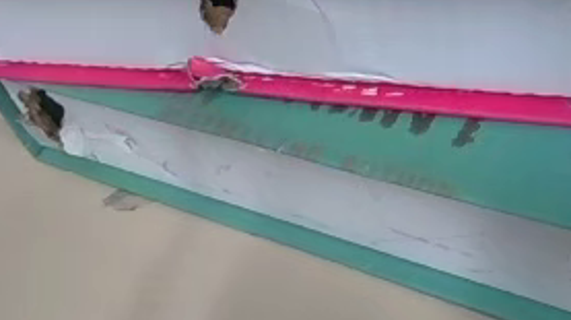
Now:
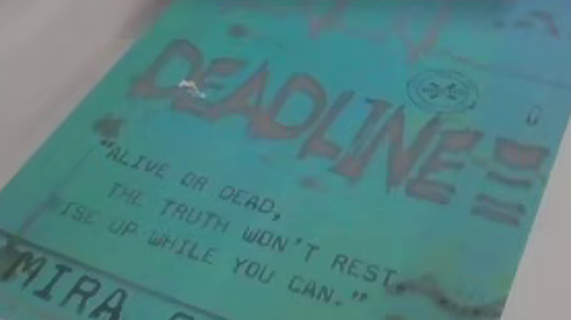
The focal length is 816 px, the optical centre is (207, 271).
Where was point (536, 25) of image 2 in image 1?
out of view
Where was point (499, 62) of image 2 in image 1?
out of view
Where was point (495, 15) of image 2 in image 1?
out of view
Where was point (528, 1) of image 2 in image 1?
out of view
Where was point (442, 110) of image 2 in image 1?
out of view
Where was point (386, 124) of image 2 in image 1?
out of view
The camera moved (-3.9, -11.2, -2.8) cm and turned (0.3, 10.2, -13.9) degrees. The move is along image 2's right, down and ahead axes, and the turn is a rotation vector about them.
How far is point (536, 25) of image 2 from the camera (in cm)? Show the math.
In image 1: out of view, so can't triangulate
Depth by eye: about 30.6 cm
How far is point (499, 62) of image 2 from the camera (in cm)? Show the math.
In image 1: out of view, so can't triangulate
Depth by eye: about 29.4 cm
